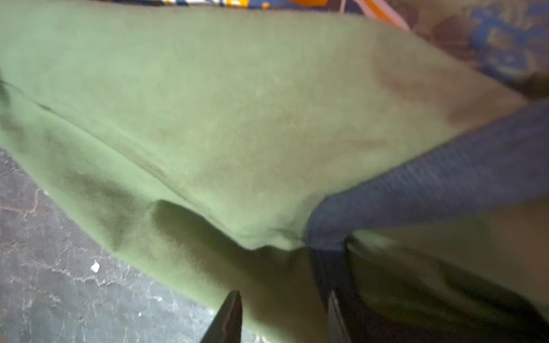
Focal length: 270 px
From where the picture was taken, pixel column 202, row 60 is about 10 cm away.
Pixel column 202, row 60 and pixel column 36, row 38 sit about 11 cm from each other.
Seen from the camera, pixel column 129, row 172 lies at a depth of 15 cm.
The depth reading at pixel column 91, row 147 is 16 cm.
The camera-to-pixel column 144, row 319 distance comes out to 20 cm.
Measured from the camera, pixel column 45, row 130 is 17 cm away.
